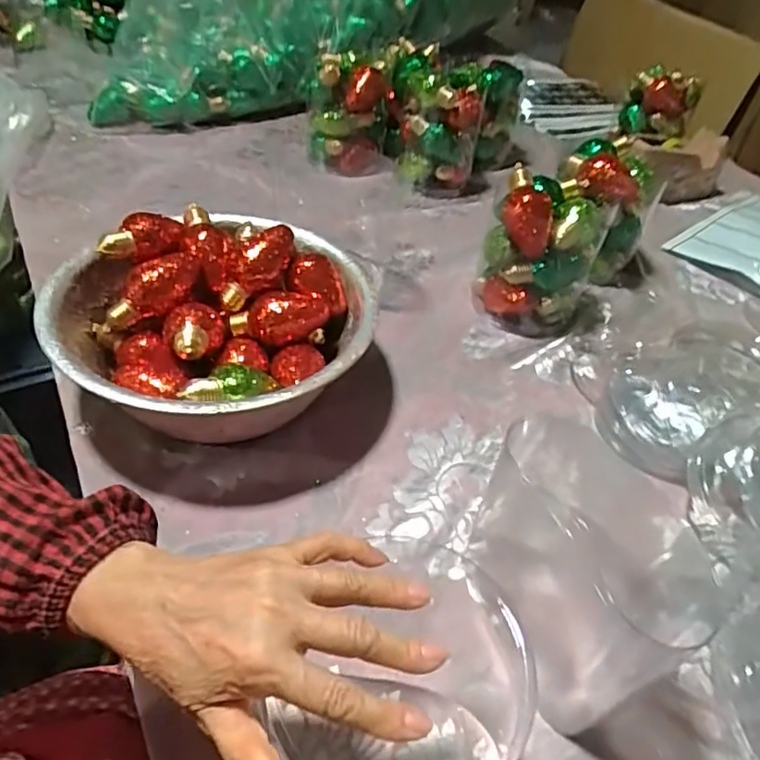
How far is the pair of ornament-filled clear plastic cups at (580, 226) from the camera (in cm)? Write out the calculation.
Opposite edges: (610, 140), (516, 334)
Actual span ~ 26.3 cm
Apparent span = sqrt((610 - 516)**2 + (334 - 140)**2) = 216 px
Focal length ~ 590 px
Distance = focal length * actual span / apparent span = 590 * 26.3 / 216 = 71.8 cm
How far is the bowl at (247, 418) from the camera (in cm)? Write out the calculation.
Opposite edges: (38, 343), (379, 306)
Actual span ~ 31.7 cm
Apparent span = sqrt((379 - 38)**2 + (343 - 306)**2) = 343 px
Distance = focal length * actual span / apparent span = 590 * 31.7 / 343 = 54.5 cm
